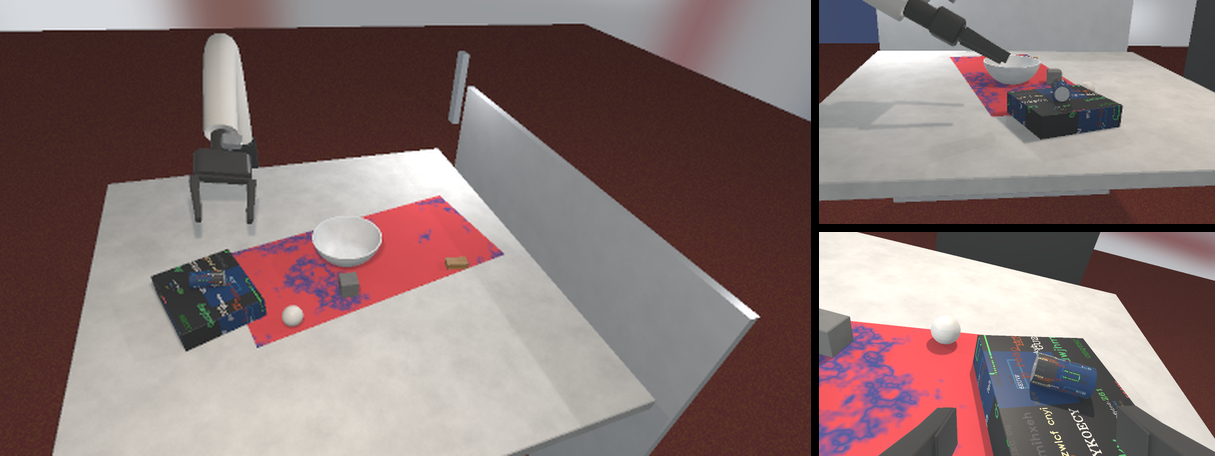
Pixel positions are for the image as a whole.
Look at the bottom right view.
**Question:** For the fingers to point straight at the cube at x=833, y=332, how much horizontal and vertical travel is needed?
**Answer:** Left: 214 millimetres, up: 42 millimetres.

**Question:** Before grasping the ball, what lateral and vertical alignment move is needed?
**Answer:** Left: 105 millimetres, up: 42 millimetres.

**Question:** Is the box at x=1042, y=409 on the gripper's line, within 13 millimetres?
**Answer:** No.

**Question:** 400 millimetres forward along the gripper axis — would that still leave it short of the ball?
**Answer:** No.

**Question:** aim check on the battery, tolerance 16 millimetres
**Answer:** No.

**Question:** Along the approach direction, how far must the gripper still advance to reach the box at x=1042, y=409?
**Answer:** ~100 millimetres.

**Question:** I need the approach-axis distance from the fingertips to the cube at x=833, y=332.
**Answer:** ~147 millimetres.

